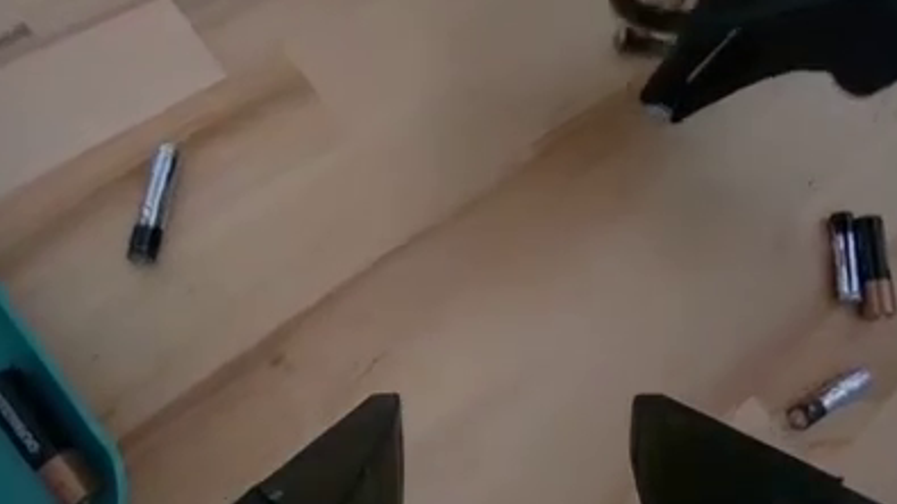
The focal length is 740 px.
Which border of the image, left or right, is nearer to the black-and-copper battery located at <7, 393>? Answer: Left.
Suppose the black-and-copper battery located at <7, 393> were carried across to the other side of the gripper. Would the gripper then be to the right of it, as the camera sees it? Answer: No.
